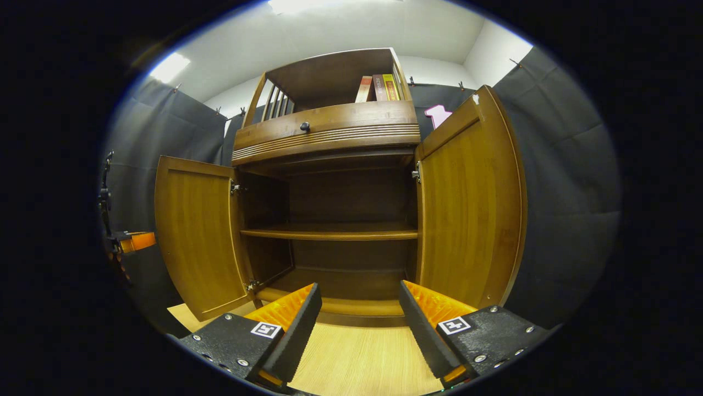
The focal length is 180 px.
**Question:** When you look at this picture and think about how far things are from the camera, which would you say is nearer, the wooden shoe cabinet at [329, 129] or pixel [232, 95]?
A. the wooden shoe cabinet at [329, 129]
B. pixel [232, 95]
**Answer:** A. the wooden shoe cabinet at [329, 129]

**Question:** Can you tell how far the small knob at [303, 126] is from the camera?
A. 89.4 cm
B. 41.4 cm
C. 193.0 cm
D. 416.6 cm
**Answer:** B. 41.4 cm

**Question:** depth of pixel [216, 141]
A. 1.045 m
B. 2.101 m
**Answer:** A. 1.045 m

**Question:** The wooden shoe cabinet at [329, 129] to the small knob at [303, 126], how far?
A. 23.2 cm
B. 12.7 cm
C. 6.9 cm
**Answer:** C. 6.9 cm

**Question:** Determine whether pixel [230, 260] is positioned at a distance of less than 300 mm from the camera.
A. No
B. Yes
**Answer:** A. No

